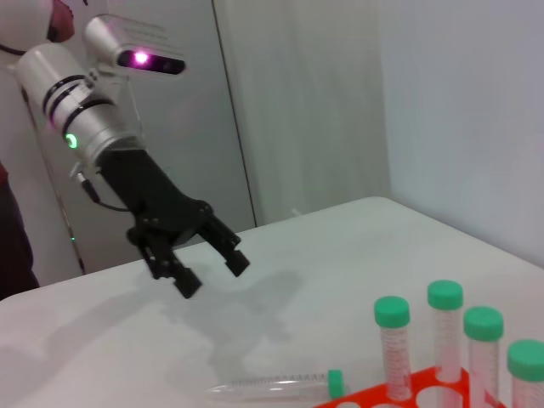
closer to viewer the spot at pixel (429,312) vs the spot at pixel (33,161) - The spot at pixel (429,312)
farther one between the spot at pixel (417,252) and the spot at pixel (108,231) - The spot at pixel (108,231)
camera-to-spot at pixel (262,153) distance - 6.2 ft
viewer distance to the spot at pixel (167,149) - 6.9 ft
